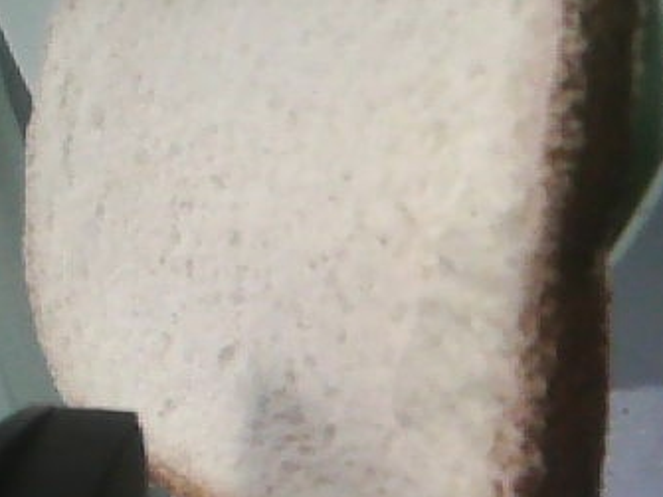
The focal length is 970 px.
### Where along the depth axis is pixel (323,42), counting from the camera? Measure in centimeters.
14.3

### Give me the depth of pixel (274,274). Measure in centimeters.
15.1

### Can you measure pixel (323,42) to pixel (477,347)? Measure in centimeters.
5.2

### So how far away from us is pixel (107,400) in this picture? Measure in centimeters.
18.7

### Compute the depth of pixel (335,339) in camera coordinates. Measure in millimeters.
140

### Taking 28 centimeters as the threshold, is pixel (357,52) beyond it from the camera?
no

